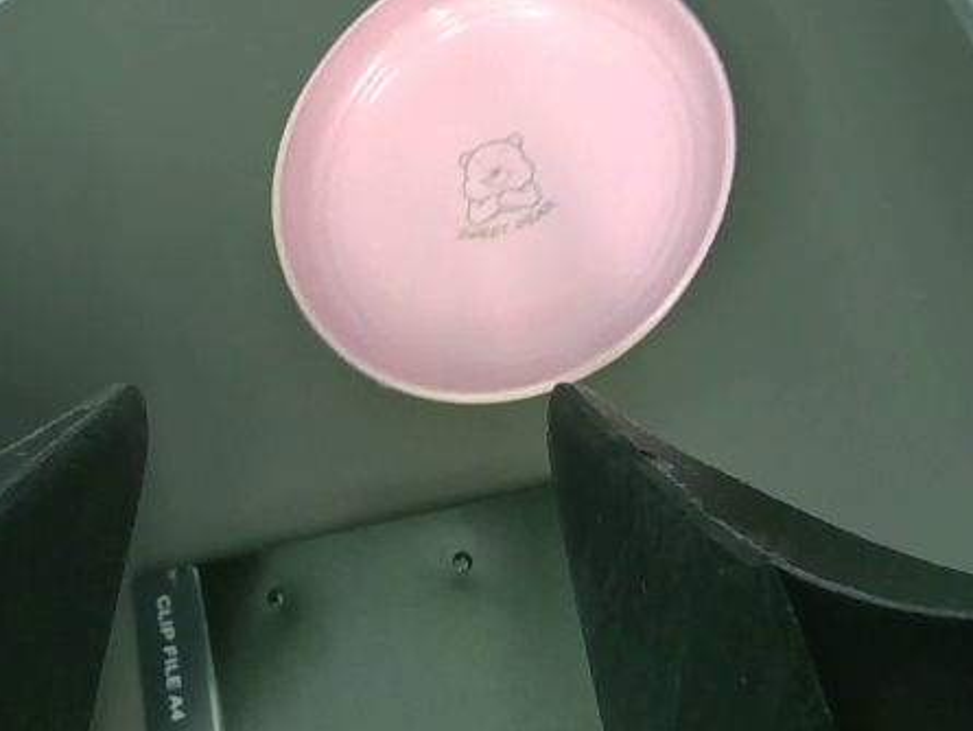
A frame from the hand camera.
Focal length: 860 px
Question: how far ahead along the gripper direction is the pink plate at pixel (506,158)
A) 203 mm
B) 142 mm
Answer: A) 203 mm

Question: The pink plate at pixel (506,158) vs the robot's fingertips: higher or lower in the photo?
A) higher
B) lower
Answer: A) higher

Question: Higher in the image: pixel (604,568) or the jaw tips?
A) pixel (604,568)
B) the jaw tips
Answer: B) the jaw tips

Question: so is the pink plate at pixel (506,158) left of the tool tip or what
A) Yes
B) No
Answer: B) No

